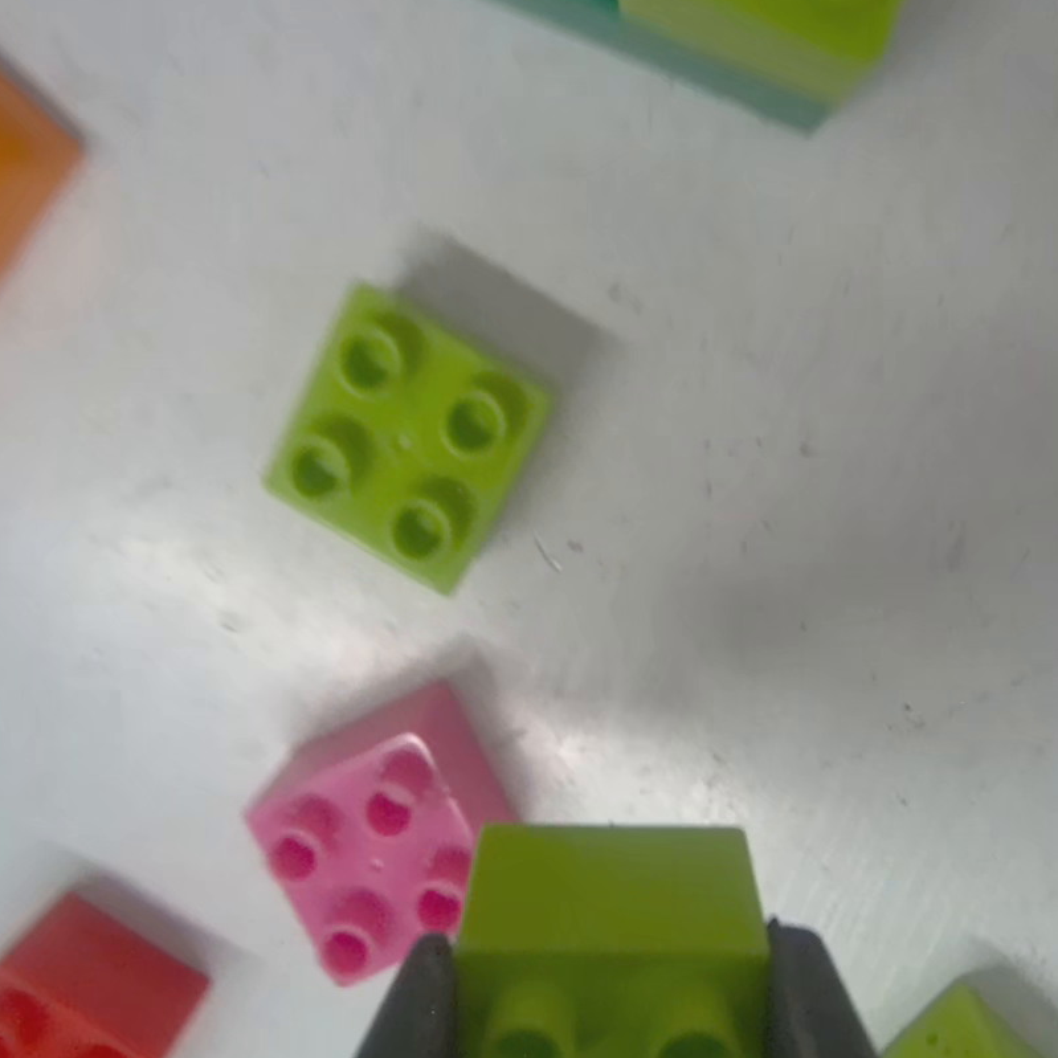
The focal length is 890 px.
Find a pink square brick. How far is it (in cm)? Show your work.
Pixel: (372, 838)
Edges: (282, 888), (497, 783)
Span in pixels = √((497 - 282)² + (888 - 783)²) = 239 px
True span ≈ 3.5 cm
Depth = focal length · true span / span in pixels = 890 · 3.5 / 239 = 13.0 cm
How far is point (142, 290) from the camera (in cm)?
14.1
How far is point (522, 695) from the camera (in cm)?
14.9
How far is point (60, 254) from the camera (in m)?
0.140
